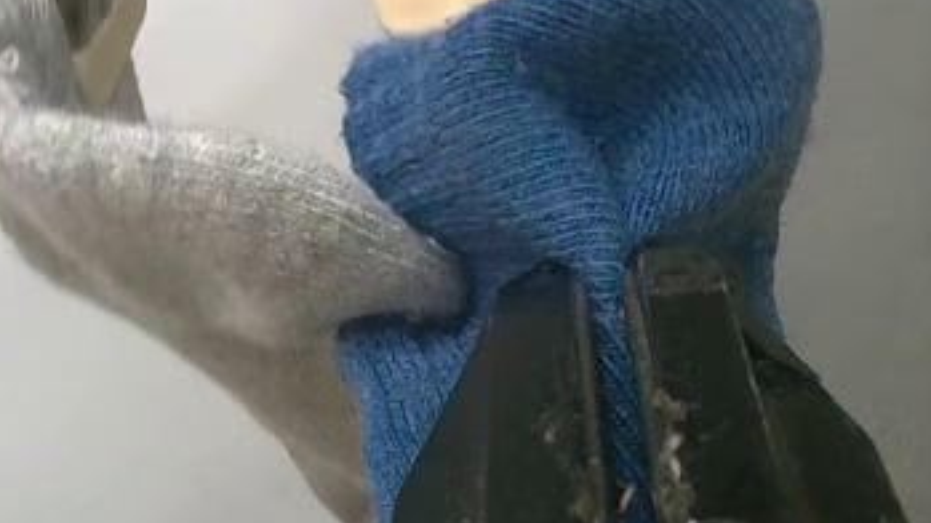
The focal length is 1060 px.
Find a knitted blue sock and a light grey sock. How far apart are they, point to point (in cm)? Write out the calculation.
Knitted blue sock: pixel (617, 105), depth ≈ 10.4 cm
Light grey sock: pixel (238, 246), depth ≈ 9.2 cm
Difference in the image plane ≈ 3.7 cm
Depth difference = 10.4 - 9.2 = 1.2 cm
Straight-line distance = √(difference in the image plane² + depth difference²) = √(3.7² + 1.2²) = 3.9 cm
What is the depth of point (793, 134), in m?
0.11
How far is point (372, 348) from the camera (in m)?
0.10
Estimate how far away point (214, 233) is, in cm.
9.1
